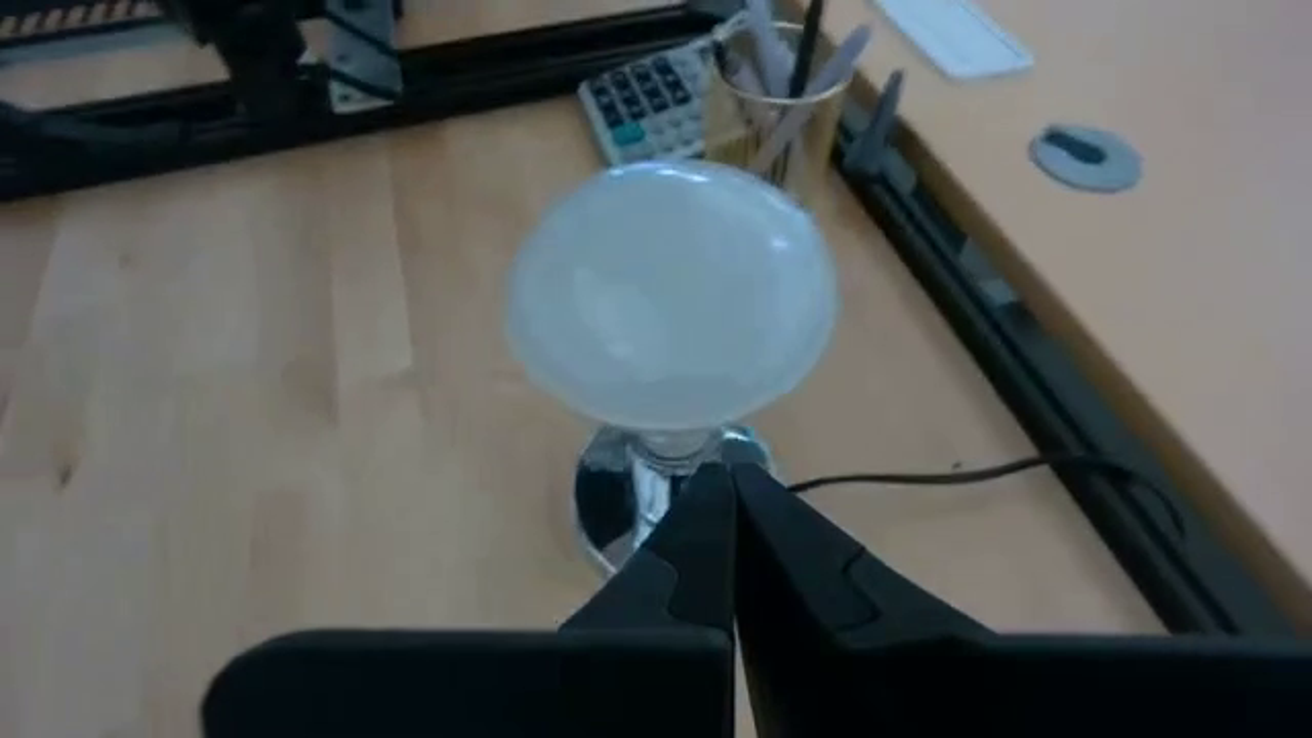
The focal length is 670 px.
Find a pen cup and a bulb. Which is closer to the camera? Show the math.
Pen cup: at (745, 113), depth ≈ 37.0 cm
Bulb: at (671, 314), depth ≈ 18.6 cm
Comparison: 18.6 < 37.0
Closer: bulb
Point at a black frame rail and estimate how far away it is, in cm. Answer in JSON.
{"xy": [476, 74], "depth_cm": 50.5}
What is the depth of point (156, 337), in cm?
38.3
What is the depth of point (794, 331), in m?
0.186
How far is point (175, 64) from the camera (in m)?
0.531
